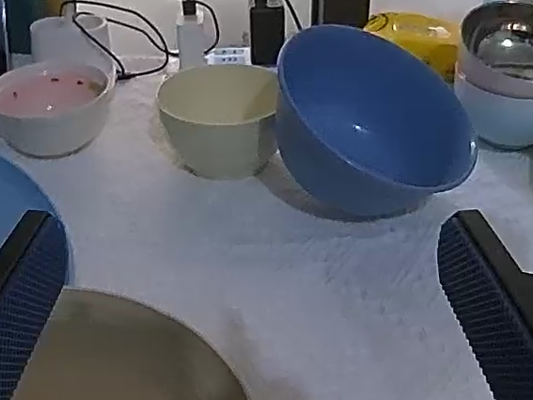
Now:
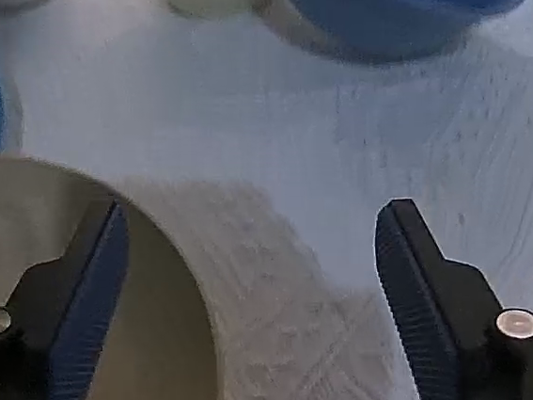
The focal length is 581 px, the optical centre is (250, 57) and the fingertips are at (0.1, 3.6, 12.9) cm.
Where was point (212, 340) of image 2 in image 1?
out of view
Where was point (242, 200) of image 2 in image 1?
[256, 322]
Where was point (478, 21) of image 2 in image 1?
[435, 192]
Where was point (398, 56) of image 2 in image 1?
[372, 216]
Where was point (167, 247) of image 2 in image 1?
[210, 353]
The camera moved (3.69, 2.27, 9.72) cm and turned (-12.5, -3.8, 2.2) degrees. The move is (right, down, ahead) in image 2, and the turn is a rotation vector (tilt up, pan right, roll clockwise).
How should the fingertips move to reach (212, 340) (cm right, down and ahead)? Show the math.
Same point in image 1: out of view, so can't triangulate
Depth ≈ 18.1 cm
Right of the camera ≈ -1.3 cm
Down from the camera ≈ 9.6 cm
Offset = (right, down, depth) − fingertips = (-1.3, 9.6, 18.1) − (0.1, 3.6, 12.9) = (-1.4, 6.0, 5.2) cm
Would closing now pinch that exact spot? no
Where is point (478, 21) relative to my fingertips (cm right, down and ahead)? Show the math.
Same point in image 1: (435, 192)
Lens distortion: too large to triangulate
Depth ≈ 27.9 cm
Right of the camera ≈ 11.6 cm
Down from the camera ≈ -1.9 cm
Offset = (right, down, depth) − fingertips = (11.6, -1.9, 27.9) − (0.1, 3.6, 12.9) = (11.5, -5.5, 15.0) cm
Would closing now pinch that exact spot? no
